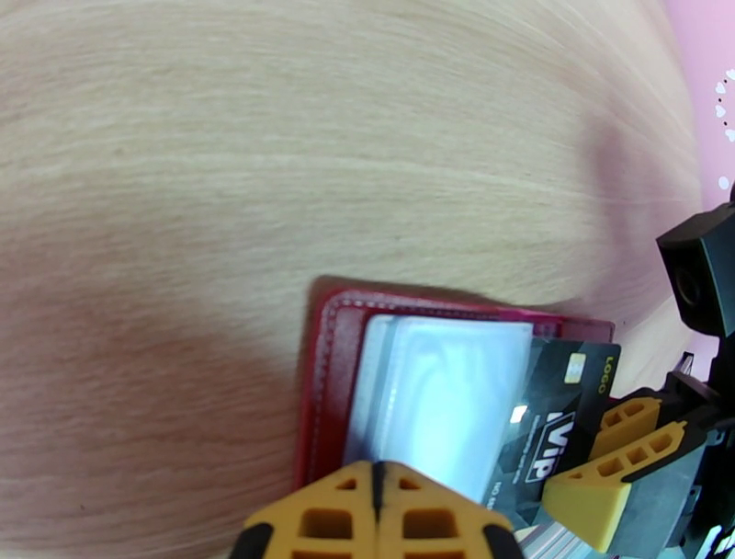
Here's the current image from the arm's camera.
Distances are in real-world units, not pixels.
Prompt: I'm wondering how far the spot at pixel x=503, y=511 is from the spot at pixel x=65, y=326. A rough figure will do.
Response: 15 cm

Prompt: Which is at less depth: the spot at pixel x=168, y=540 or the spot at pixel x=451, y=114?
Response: the spot at pixel x=168, y=540

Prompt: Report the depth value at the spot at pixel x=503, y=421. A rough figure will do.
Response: 12 cm

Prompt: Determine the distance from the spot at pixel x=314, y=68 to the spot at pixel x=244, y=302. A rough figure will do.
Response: 5 cm

